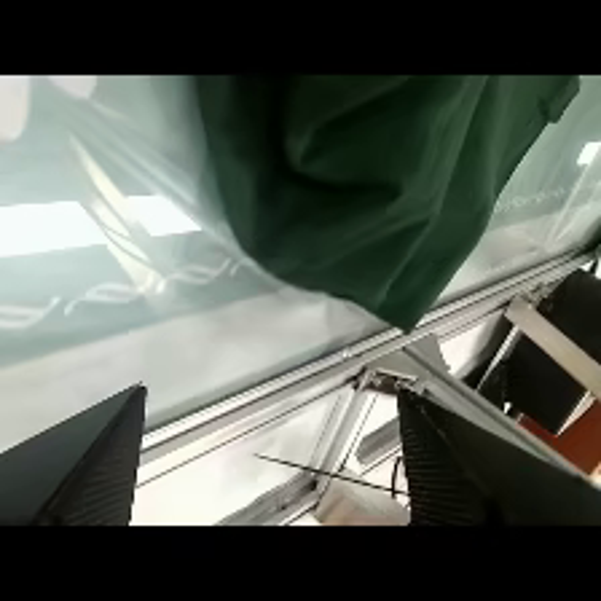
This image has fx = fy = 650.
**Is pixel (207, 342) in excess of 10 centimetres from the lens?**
Yep

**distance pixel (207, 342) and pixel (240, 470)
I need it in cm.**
The Euclidean distance from pixel (207, 342) to pixel (240, 470) measures 13 centimetres.

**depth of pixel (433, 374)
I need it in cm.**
Along the camera's viewing axis, pixel (433, 374) is 39 centimetres out.

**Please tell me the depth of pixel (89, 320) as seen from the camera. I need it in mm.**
In camera coordinates, pixel (89, 320) has a depth of 215 millimetres.

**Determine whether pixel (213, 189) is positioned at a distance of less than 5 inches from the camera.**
Nope

